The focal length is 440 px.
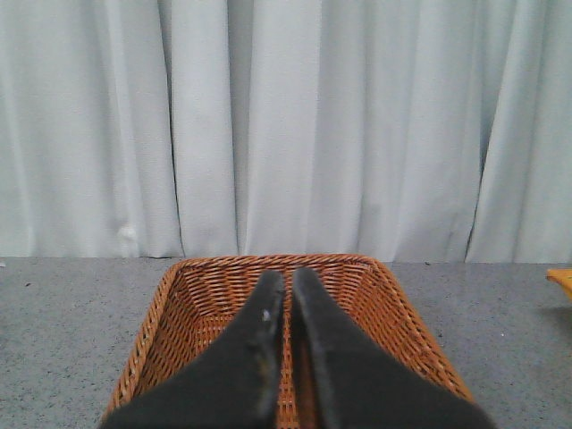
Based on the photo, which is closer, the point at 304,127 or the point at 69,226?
the point at 304,127

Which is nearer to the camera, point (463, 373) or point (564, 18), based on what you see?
point (463, 373)

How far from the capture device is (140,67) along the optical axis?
56.8 cm

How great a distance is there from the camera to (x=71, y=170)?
617mm

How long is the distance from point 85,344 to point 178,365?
0.132m

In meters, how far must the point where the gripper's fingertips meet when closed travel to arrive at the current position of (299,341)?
0.027

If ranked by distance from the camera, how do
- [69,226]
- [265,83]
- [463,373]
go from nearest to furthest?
[463,373] → [265,83] → [69,226]

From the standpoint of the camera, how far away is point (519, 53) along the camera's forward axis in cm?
57.8

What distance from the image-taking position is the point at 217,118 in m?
0.590

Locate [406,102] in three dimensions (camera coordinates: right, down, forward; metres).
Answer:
(0.166, -0.131, 0.612)

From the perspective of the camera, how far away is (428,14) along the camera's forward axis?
0.559m

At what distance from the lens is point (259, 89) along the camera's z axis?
0.592 m

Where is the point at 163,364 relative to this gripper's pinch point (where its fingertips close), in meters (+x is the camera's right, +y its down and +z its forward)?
(-0.101, 0.105, 0.249)

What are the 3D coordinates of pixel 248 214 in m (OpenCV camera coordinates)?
(-0.057, 0.027, 0.648)

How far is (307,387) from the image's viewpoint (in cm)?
7.5

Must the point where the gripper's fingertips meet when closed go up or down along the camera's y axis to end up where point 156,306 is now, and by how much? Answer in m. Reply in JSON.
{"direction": "down", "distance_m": 0.068}

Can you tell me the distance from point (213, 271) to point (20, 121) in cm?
34.0

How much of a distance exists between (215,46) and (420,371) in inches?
17.35

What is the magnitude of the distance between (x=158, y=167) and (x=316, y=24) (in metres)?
0.282

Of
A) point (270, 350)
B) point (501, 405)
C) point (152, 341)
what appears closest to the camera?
point (270, 350)

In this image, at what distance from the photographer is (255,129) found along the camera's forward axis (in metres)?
0.608

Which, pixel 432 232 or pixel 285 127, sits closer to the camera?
pixel 285 127

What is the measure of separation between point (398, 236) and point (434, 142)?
149 millimetres

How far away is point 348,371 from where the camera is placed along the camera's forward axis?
6.5cm

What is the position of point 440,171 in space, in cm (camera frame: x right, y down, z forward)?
(21.2, -3.5, 61.0)

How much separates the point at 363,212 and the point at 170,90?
33.0cm

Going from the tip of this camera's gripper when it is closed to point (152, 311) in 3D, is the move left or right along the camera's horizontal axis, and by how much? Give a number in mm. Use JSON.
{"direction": "left", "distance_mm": 121}
